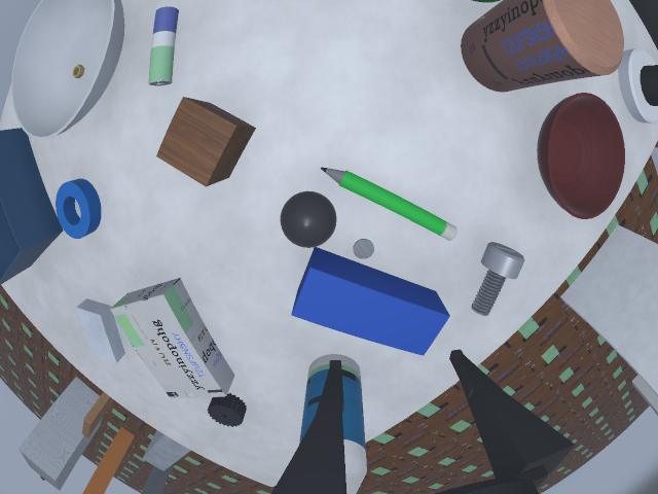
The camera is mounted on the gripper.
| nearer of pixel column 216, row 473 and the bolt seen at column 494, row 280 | the bolt seen at column 494, row 280 |
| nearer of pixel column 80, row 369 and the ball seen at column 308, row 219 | the ball seen at column 308, row 219 |
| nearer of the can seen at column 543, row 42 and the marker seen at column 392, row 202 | the can |
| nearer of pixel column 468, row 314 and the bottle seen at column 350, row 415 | the bottle seen at column 350, row 415 |
